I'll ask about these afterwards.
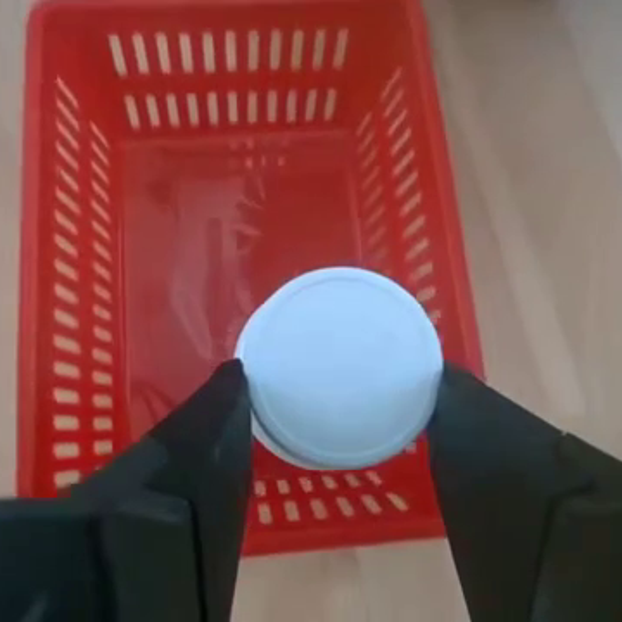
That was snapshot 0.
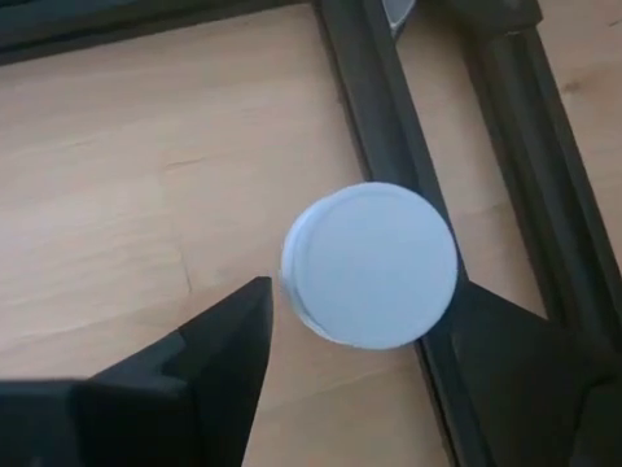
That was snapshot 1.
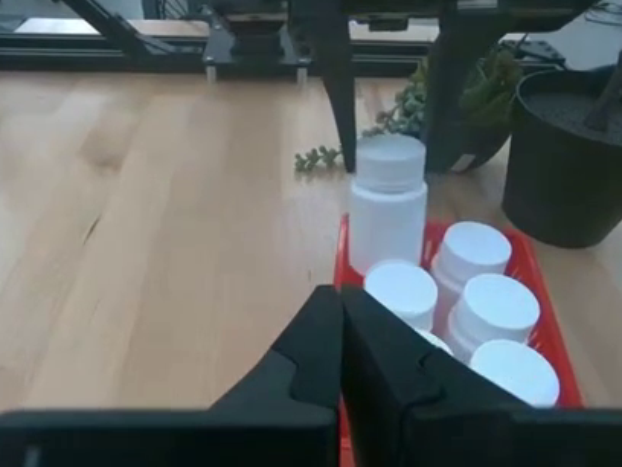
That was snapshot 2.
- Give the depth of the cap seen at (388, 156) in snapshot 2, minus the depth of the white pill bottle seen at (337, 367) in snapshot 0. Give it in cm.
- 14.8 cm.
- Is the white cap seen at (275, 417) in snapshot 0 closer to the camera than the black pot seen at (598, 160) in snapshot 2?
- Yes.
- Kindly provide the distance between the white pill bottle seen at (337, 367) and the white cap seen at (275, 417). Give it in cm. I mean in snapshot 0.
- Approx. 1.4 cm.
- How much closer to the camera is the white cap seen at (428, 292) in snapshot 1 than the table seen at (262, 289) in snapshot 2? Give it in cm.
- 24.3 cm.
